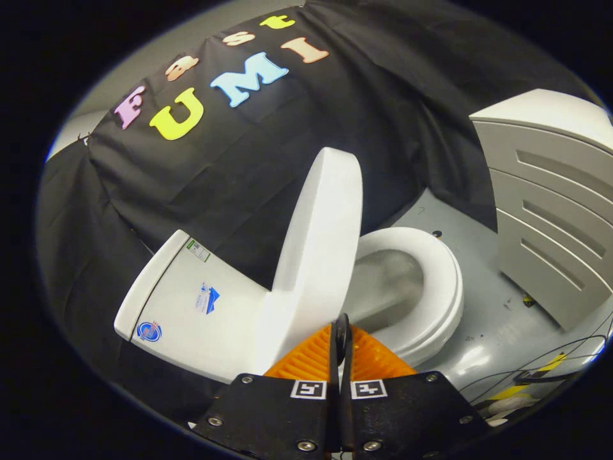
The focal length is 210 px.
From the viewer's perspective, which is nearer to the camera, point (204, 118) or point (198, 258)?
point (198, 258)

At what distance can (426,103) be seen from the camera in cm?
71.3

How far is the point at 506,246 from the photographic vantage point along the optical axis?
1.216ft

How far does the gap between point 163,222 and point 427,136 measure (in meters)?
1.526

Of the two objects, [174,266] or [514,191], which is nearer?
[514,191]

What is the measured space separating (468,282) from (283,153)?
1.050m

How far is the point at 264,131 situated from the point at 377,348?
3.647 feet

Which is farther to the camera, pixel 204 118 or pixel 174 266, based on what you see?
pixel 204 118

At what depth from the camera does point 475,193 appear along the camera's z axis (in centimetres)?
81.0

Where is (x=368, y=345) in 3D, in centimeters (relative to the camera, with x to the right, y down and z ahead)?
(3.2, 7.5, 9.8)

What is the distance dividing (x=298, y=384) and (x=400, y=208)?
4.256ft

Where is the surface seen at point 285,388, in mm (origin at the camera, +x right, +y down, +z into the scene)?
(-13, 73, 61)

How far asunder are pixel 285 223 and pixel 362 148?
0.631 m

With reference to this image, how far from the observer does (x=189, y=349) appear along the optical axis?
27.7cm

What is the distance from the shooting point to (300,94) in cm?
89.1

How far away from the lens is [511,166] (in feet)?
0.721

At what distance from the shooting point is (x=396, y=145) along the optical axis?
1051 millimetres

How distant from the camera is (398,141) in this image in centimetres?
104.2

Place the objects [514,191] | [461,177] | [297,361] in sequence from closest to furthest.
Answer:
[297,361] < [514,191] < [461,177]

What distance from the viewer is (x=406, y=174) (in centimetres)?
112.6

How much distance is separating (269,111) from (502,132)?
103.6 cm

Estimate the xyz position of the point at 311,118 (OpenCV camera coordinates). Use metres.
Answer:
(-0.002, -0.664, 0.948)

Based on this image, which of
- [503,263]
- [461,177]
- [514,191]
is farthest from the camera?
[461,177]
